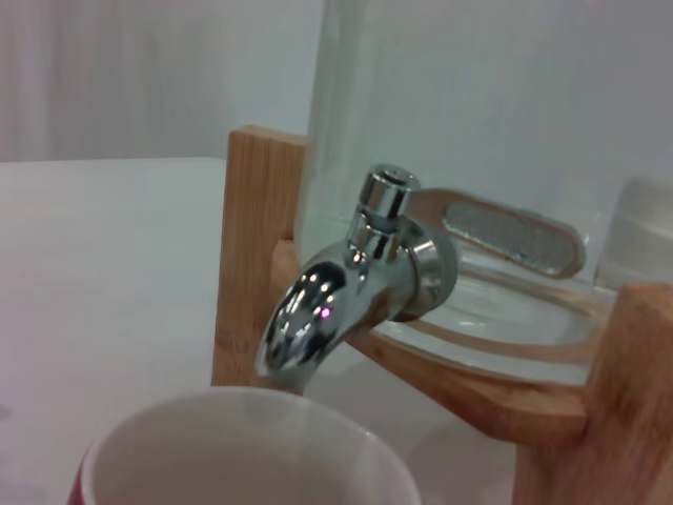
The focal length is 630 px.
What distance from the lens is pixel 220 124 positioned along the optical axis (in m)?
0.675

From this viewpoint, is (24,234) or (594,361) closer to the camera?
(594,361)

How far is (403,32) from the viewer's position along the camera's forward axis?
0.607 feet

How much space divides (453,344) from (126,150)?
730 mm

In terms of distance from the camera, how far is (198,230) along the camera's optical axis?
1.748 ft

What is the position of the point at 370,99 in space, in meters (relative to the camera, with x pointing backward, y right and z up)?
(-0.198, 0.008, 0.049)

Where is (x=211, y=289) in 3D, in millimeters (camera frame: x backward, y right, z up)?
(-441, -91, -24)

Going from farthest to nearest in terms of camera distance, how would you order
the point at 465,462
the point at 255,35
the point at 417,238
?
the point at 255,35, the point at 465,462, the point at 417,238

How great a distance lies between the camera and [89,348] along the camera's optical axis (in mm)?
358

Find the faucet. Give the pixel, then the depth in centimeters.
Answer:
(337, 296), 16.3 centimeters

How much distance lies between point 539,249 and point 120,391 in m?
0.259

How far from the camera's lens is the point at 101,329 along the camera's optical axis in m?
0.377

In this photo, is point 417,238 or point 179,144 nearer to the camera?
point 417,238

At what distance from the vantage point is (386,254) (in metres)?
0.169

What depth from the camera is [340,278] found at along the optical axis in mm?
165

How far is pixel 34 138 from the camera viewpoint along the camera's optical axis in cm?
110.1

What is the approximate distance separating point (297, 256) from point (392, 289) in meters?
0.079

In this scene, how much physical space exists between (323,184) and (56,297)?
0.257 metres
